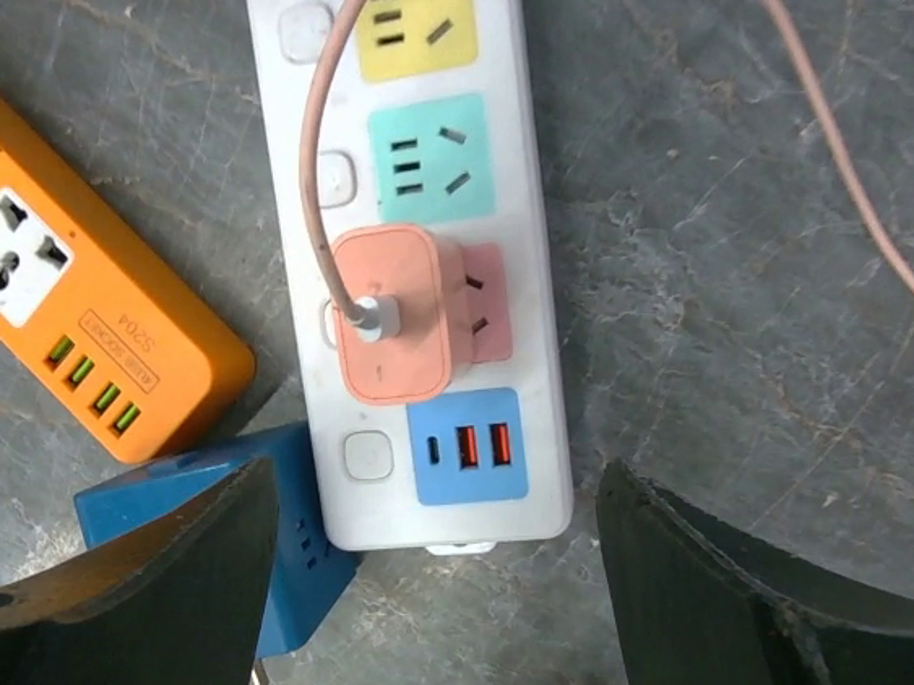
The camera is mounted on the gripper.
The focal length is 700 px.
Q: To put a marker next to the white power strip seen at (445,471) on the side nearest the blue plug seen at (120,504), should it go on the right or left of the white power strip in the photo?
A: left
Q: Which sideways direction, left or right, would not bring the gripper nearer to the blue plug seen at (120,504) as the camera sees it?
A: right
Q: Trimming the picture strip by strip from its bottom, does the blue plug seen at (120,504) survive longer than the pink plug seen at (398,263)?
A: no
